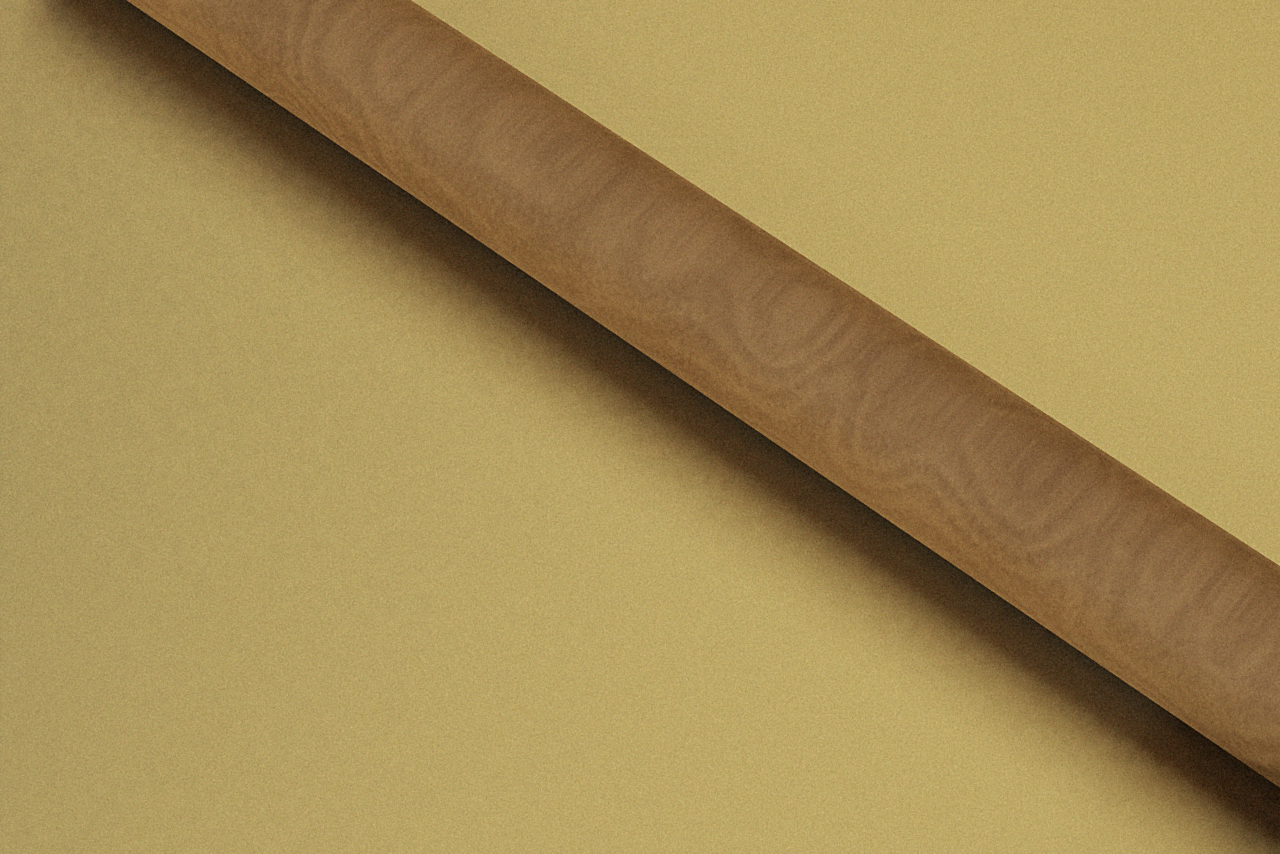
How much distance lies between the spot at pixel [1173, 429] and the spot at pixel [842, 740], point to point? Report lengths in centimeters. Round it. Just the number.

7

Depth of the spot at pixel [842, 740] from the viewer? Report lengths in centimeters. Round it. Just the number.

37

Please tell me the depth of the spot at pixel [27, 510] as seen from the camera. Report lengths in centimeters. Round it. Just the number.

39

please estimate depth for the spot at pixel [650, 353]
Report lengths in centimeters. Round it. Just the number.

39

